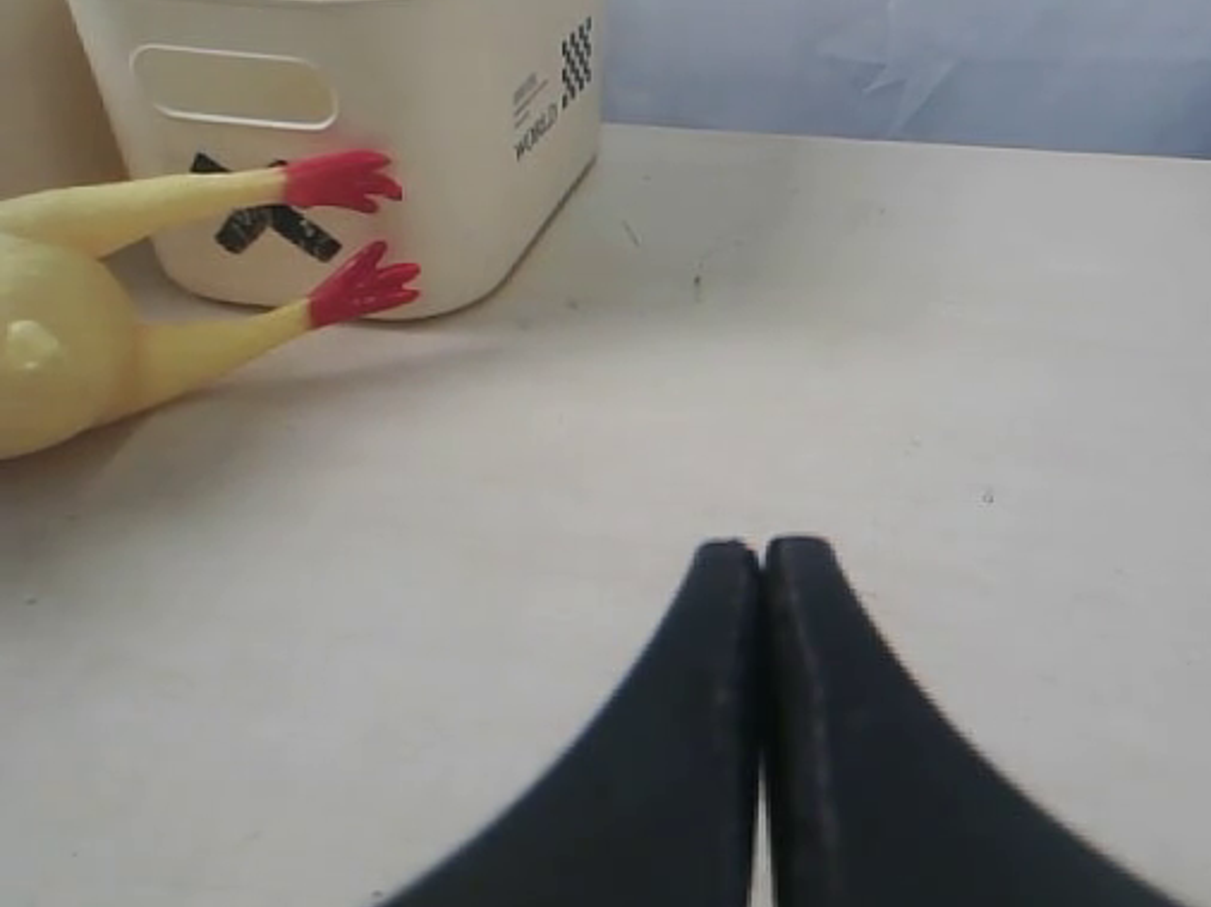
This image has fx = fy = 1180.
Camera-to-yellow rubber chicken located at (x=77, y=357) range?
I'd estimate 387 millimetres.
